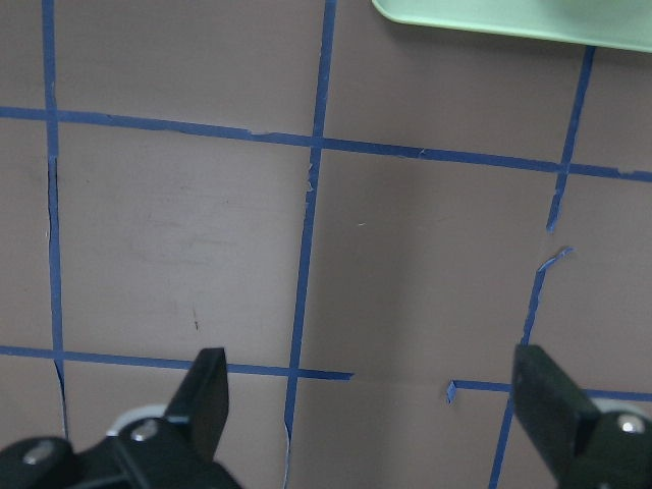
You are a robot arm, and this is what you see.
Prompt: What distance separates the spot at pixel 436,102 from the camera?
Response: 43.7 cm

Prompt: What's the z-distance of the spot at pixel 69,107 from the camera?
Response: 42.4 cm

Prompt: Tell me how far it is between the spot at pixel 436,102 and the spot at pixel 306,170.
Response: 13.5 cm

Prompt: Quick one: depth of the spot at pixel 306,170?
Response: 44.7 cm

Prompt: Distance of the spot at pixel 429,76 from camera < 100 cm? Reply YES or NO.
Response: YES

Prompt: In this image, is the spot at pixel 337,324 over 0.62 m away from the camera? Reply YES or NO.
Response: NO

